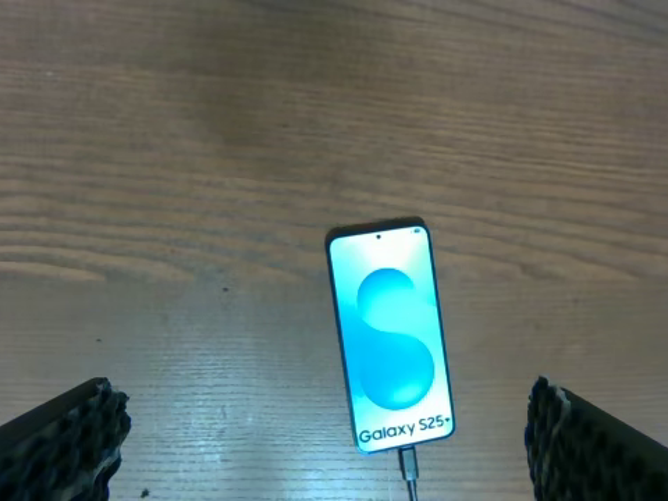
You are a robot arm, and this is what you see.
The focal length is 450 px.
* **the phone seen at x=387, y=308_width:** 7.4 centimeters.
